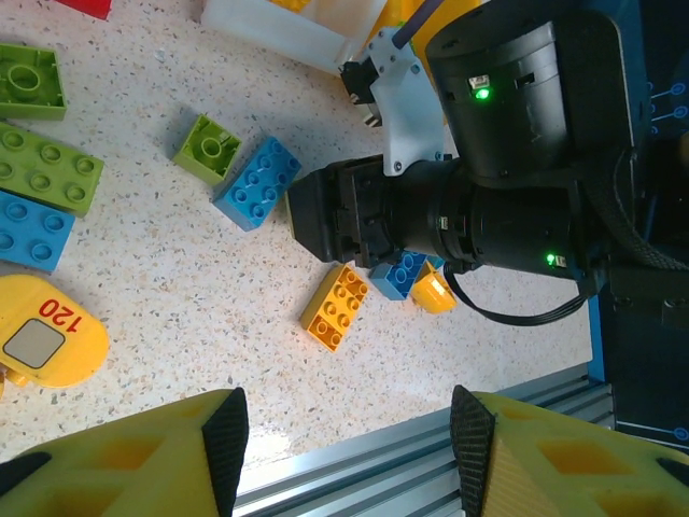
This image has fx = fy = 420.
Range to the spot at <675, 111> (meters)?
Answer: Around 0.639 meters.
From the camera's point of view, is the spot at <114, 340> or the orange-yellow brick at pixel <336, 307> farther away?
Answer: The more distant is the orange-yellow brick at pixel <336, 307>.
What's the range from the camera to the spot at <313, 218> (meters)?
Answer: 0.271 meters or so.
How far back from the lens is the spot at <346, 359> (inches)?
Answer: About 13.8 inches from the camera.
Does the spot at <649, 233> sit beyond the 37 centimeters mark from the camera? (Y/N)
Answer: N
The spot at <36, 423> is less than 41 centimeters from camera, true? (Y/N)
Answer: Y
